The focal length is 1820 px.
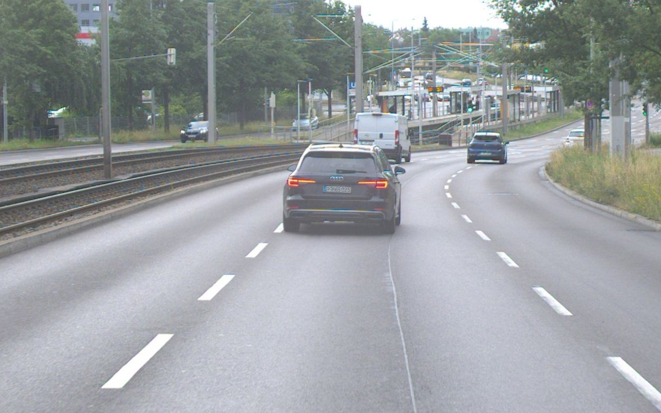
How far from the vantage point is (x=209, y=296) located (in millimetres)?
17461

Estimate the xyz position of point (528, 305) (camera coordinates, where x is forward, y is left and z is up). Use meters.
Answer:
(16.73, -1.82, -0.90)

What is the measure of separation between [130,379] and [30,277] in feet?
25.6

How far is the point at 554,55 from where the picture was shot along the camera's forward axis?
75.8m

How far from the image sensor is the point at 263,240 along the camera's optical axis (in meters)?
26.1

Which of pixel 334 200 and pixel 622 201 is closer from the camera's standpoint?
pixel 334 200

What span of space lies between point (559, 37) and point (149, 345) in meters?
62.9

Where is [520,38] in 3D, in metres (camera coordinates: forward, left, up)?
(76.90, -8.08, 7.10)

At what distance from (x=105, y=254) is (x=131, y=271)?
2.71 meters

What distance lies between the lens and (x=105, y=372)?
1186 cm

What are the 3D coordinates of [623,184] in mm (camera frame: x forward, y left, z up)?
(42536, -6898, 508)

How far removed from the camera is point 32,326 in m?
14.5

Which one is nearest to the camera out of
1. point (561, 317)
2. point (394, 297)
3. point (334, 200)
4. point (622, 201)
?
point (561, 317)

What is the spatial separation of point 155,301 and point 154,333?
2494mm

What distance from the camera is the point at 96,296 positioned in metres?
17.3

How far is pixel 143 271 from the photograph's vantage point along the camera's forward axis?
20.3 metres

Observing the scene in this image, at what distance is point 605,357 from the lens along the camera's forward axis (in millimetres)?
12877

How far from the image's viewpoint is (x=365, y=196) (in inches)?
1080

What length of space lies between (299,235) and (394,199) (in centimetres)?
155

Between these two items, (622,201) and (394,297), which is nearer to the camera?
(394,297)

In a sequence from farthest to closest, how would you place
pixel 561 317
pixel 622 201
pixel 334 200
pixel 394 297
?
pixel 622 201
pixel 334 200
pixel 394 297
pixel 561 317

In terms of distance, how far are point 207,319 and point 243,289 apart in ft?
10.2
